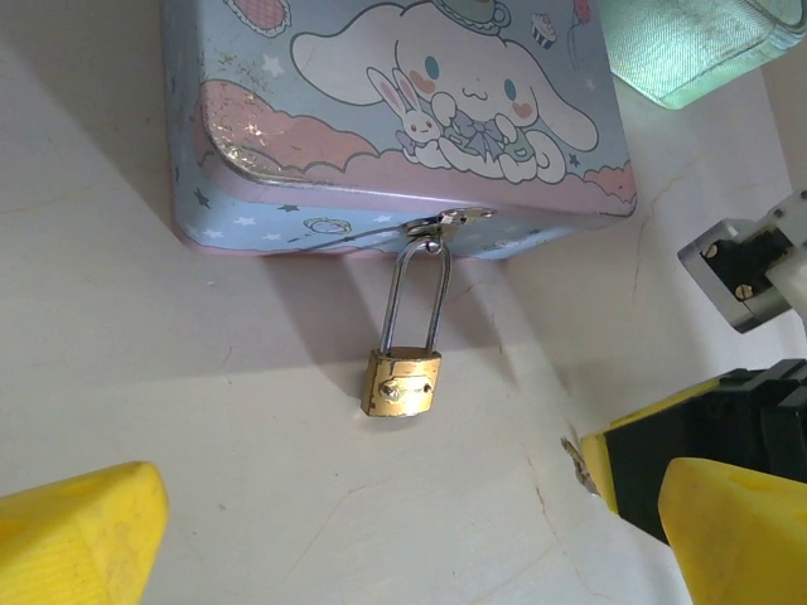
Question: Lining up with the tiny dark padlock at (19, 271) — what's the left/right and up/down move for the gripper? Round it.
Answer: No tiny dark padlock in view, so I can't say.

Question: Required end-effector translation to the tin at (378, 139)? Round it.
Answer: 1 cm left; 5 cm up; 8 cm forward

